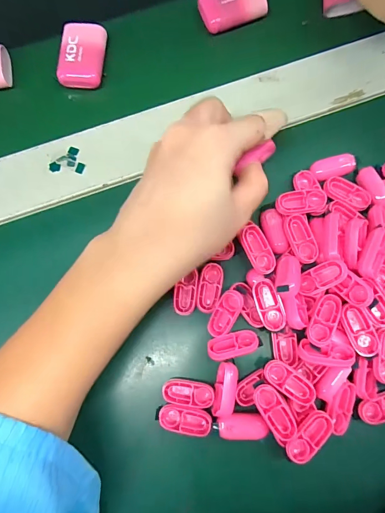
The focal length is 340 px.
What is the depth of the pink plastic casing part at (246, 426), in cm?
21.7
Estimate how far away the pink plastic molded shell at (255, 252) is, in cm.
23.2
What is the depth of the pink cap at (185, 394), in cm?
22.3
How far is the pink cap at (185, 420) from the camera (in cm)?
22.3
